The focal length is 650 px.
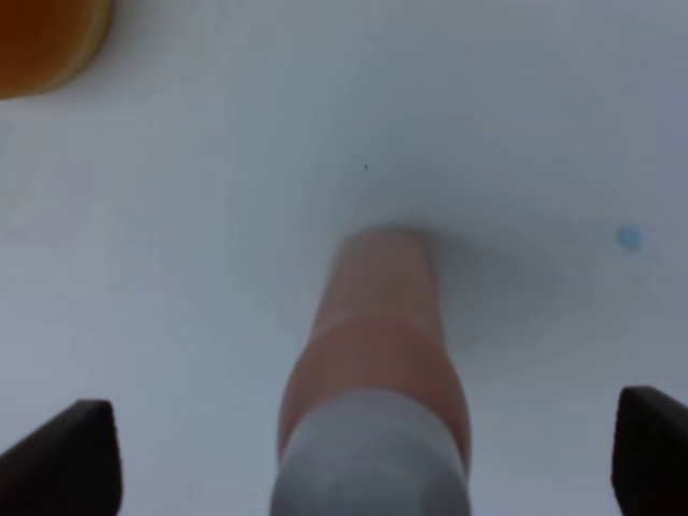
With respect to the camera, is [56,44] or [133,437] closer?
[56,44]

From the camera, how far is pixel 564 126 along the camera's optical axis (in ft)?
0.579

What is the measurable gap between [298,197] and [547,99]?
0.072m

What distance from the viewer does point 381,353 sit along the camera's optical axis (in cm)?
10.6

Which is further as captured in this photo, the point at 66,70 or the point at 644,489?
the point at 66,70

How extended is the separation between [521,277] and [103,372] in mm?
130

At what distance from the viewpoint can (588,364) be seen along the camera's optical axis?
188 mm

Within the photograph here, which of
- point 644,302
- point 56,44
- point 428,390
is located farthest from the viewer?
point 644,302

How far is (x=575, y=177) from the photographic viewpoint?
0.179m

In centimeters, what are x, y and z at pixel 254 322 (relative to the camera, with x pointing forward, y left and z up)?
(19.5, 2.7, -1.9)

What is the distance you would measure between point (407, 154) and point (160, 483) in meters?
0.129

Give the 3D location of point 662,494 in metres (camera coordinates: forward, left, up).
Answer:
(0.102, -0.050, -0.037)

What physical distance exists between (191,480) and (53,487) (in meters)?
0.118

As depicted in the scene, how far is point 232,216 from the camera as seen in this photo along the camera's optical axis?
18.9cm

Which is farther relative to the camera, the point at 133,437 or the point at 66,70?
the point at 133,437

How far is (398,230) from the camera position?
18.6 cm

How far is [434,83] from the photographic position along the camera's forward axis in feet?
0.580

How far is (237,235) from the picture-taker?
19.0 cm

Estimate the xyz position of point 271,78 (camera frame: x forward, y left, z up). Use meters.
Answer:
(0.180, 0.020, 0.050)

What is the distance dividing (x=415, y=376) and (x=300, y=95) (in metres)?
0.104

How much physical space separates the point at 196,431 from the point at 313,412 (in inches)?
4.78

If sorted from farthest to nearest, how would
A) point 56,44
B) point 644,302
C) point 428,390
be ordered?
point 644,302
point 56,44
point 428,390

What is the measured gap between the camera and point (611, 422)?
7.51 inches
